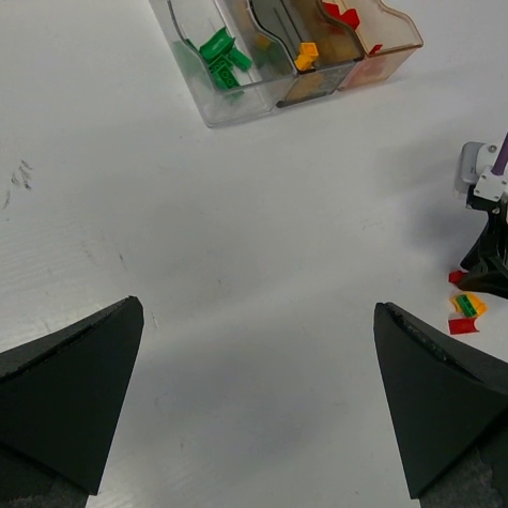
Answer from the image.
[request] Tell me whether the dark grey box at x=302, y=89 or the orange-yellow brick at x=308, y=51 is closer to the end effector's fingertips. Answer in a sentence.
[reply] Of the orange-yellow brick at x=308, y=51 and the dark grey box at x=302, y=89, the fingertips are closer to the dark grey box.
